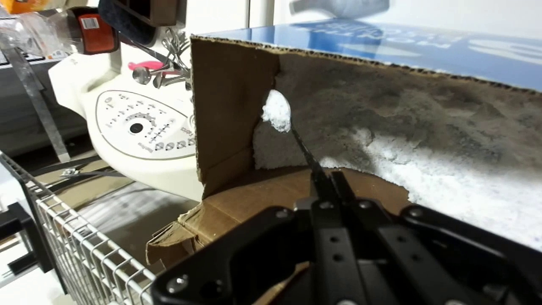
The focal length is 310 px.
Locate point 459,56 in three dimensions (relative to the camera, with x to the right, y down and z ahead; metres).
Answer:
(0.103, -0.055, 0.172)

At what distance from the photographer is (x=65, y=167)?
93.8 cm

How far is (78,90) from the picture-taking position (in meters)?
0.76

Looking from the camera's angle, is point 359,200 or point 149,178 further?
point 149,178

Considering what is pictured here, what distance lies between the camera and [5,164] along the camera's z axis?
45.9cm

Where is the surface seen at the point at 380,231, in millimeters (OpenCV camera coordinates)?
(35, 25, 102)

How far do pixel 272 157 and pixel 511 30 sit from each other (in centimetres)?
27.3

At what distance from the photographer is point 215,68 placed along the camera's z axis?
260 millimetres

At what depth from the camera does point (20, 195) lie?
472 mm

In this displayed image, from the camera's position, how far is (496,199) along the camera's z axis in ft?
0.89

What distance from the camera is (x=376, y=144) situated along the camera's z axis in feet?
1.15

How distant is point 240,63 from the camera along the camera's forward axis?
0.28m

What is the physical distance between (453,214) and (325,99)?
0.573 ft

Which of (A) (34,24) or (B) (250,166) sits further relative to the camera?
(A) (34,24)

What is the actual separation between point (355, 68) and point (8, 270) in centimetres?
85.7

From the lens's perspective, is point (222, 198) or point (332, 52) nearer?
point (332, 52)

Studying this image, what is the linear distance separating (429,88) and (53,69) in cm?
92.4

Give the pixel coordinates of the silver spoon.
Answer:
(301, 144)
